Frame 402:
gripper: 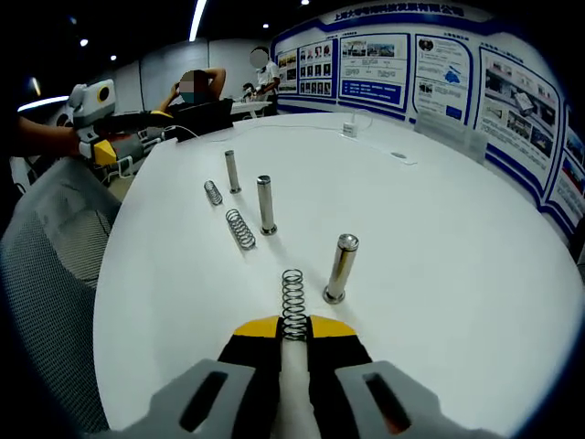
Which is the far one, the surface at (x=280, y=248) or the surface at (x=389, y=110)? surface at (x=389, y=110)
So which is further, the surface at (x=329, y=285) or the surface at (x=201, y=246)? surface at (x=201, y=246)
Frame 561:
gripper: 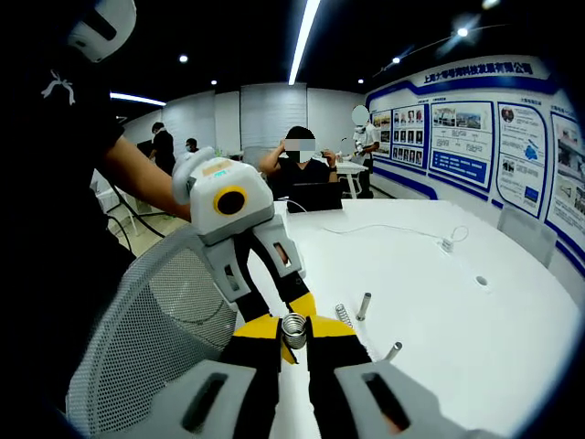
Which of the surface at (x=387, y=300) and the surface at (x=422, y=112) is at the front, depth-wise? surface at (x=387, y=300)
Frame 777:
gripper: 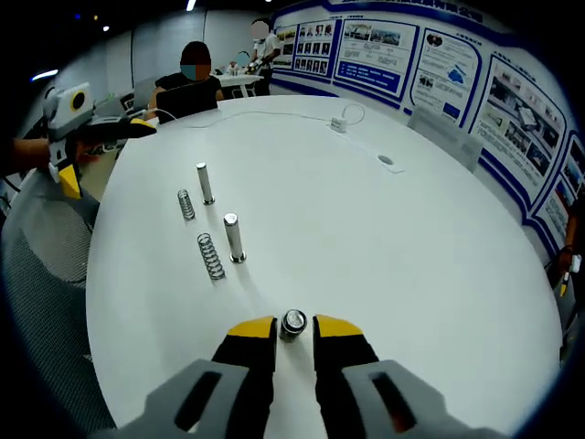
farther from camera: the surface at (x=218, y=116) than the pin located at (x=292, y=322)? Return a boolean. True
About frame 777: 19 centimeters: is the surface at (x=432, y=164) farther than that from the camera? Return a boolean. True
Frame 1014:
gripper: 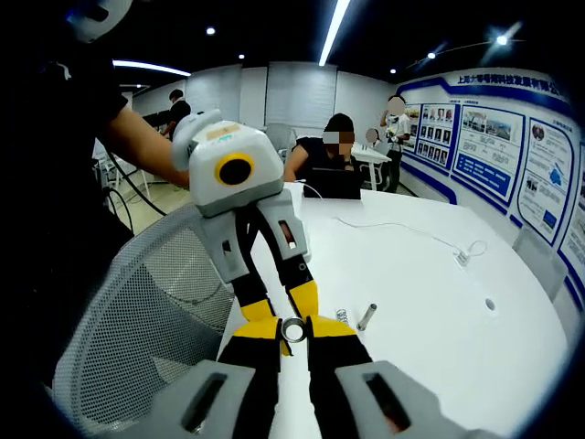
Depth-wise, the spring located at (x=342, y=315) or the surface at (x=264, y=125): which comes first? spring located at (x=342, y=315)
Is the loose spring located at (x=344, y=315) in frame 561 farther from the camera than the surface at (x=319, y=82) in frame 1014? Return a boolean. False
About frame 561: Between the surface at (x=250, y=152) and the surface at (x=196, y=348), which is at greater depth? surface at (x=250, y=152)
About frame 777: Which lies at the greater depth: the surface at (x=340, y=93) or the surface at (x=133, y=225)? surface at (x=340, y=93)
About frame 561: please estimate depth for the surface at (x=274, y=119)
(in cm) 408.1
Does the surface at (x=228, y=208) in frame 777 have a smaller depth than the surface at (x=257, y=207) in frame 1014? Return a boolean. False
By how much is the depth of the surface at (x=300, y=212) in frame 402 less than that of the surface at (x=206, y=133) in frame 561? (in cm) 375.3
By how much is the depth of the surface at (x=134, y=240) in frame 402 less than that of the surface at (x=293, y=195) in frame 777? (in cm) 8.9
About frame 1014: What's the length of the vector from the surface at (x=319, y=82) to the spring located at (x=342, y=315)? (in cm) 481.2
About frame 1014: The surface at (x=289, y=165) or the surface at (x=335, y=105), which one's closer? surface at (x=289, y=165)
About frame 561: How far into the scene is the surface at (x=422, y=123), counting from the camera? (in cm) 221.0
